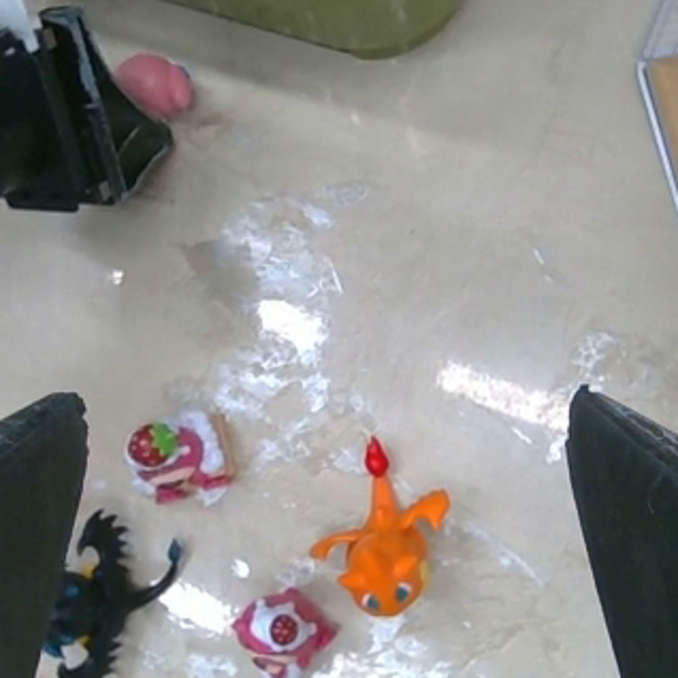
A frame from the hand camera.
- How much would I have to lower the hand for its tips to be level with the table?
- The drop is 31.6 cm.
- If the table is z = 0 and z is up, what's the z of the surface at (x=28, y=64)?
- It's 13.5 cm up.
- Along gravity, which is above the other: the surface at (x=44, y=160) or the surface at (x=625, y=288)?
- The surface at (x=44, y=160) is higher.
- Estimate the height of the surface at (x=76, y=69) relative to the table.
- It's 11.7 cm up.
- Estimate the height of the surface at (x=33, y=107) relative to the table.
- Its height is 12.3 cm.
